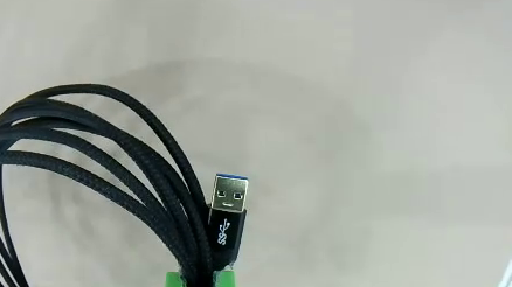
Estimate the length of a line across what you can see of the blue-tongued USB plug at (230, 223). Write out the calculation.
Actual size ~ 1.3 cm
Endpoints: (209, 220), (243, 225)
Apparent size = sqrt((243 - 209)**2 + (225 - 220)**2) = 34 px
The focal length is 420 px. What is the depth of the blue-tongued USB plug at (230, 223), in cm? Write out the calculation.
Depth = focal length * actual size / apparent size = 420 * 1.3 / 34 = 16.1 cm
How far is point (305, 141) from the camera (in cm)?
22.1
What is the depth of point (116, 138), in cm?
14.7
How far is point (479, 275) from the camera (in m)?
0.237
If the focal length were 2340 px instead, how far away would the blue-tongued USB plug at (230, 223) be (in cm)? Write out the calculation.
Depth = focal length * actual size / apparent size = 2340 * 1.3 / 34 = 89.5 cm
